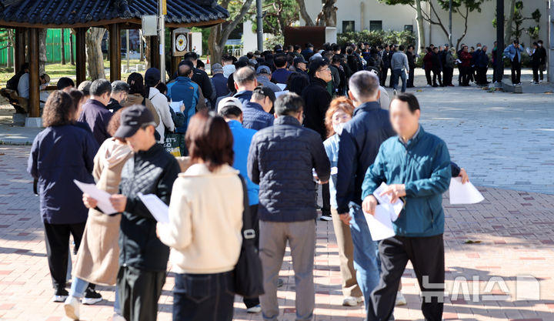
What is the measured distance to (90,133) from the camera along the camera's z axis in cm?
635

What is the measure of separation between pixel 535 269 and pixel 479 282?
707mm

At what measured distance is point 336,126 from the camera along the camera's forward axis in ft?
21.2

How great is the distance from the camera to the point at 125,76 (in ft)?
136

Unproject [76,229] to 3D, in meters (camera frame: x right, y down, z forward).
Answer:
(-1.56, 0.54, 6.36)

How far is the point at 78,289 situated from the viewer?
5.88m

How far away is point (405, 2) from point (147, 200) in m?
51.1

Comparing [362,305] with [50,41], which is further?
[50,41]

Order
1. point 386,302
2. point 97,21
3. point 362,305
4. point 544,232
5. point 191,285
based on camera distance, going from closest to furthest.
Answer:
point 191,285 < point 386,302 < point 362,305 < point 544,232 < point 97,21

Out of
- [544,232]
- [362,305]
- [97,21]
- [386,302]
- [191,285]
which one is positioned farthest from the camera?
[97,21]

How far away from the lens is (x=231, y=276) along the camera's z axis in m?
4.29

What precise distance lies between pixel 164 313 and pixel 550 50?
28173 millimetres

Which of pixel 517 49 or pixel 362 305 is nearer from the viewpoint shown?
pixel 362 305

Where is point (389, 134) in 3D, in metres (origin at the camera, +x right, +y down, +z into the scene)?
(0.80, -0.19, 5.84)

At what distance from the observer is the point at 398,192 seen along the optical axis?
4906mm

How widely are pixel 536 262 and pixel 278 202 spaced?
3.18 m

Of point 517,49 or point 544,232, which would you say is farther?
point 517,49

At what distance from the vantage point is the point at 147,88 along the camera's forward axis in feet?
30.4

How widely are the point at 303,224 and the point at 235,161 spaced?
0.77 metres

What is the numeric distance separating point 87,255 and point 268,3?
47.5m

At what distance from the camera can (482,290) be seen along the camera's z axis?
21.9 ft

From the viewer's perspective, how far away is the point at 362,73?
233 inches

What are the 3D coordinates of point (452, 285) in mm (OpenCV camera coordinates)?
(1460, 1046, 6824)
